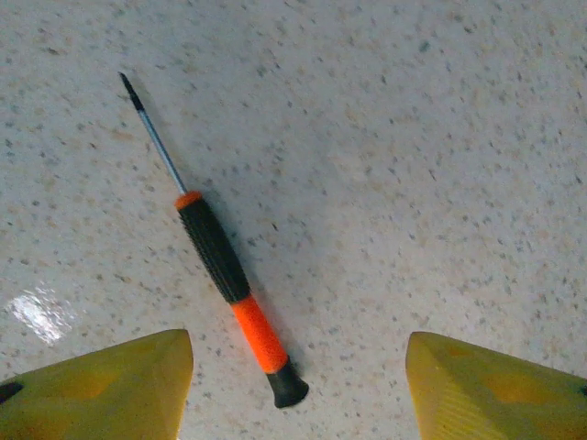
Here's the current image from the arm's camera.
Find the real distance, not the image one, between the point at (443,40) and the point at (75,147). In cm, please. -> 15.6 centimetres.
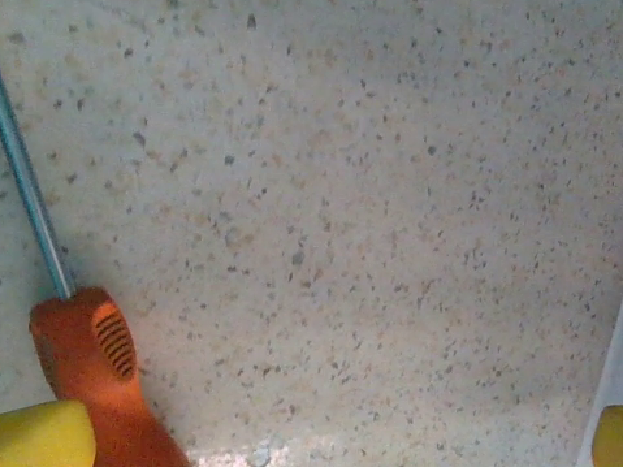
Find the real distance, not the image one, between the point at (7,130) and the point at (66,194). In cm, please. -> 2.0 centimetres.
